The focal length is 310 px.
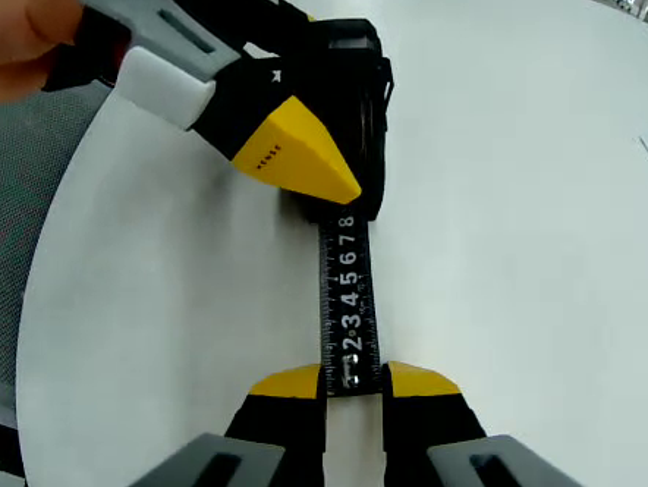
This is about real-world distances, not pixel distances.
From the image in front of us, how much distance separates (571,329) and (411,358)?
0.085m

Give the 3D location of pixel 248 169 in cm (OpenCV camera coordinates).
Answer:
(-2.7, -2.5, 10.4)

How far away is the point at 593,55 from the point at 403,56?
259 mm

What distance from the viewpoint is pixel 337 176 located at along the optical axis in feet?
0.359

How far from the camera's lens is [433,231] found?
15.3 cm

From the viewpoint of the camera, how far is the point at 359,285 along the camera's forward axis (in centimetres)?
12.9

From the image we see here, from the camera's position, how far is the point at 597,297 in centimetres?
11.7

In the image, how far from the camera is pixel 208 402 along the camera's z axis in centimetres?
13.2

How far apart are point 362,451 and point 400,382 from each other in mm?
52

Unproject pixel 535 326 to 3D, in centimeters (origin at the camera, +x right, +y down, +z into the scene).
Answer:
(10.0, 4.3, 12.1)

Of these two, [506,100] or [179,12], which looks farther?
[506,100]

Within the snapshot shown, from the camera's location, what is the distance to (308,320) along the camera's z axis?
0.470 feet

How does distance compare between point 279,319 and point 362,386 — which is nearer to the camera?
point 362,386

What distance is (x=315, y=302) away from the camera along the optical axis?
14.7 cm

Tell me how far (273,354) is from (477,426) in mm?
97

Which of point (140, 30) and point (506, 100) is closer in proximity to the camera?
point (140, 30)

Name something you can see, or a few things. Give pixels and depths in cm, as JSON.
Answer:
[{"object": "black tape measure", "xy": [355, 77], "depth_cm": 10.5}]

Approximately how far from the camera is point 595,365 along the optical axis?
0.103m
